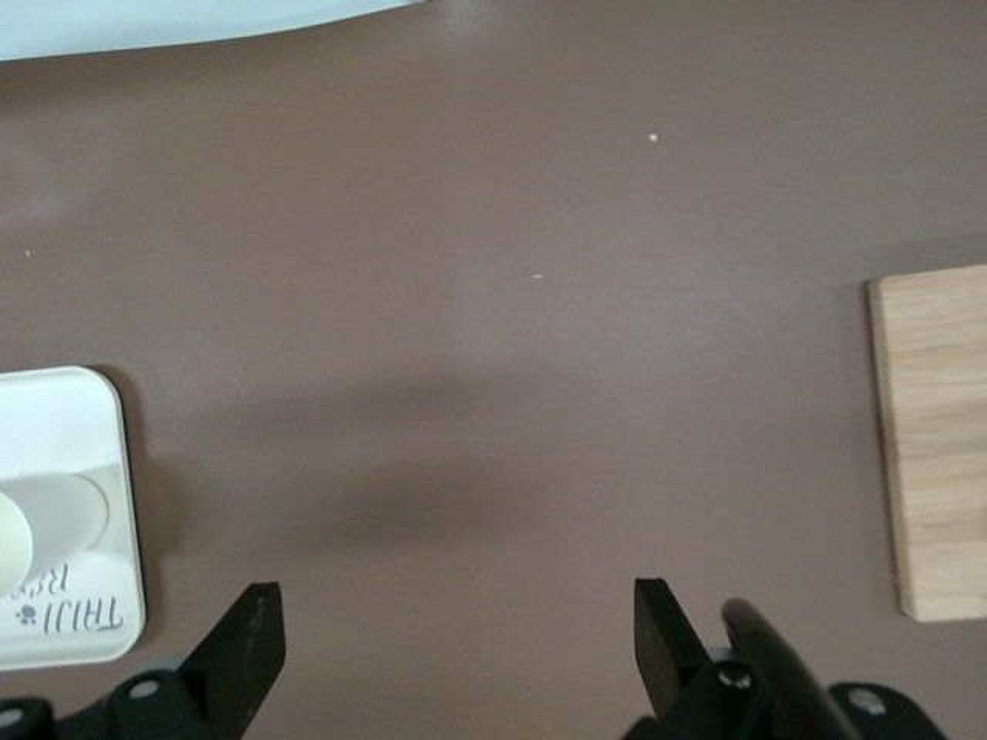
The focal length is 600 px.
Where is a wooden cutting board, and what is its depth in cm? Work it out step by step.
Pixel: (927, 315)
Opposite edges: (927, 273), (927, 620)
Size in the image = 620 − 273 = 347 px
Real size ≈ 23.8 cm
Distance = focal length × real size ÷ size in the image = 600 × 23.8 ÷ 347 = 41.2 cm
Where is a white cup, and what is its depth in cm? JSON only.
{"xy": [53, 515], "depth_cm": 39.1}
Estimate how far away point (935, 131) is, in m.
0.409
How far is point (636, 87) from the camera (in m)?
0.418
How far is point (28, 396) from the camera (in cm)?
44.2
